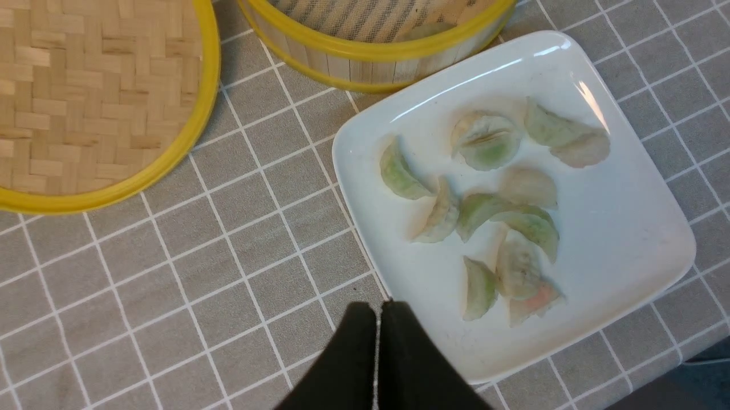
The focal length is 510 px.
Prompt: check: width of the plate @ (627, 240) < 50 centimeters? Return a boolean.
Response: true

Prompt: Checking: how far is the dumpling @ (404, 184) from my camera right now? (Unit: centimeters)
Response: 40.2 centimeters

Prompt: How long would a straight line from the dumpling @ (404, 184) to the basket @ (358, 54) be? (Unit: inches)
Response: 4.0 inches

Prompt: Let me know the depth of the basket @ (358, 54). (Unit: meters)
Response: 0.377 meters

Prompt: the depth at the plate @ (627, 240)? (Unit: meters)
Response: 0.413 meters

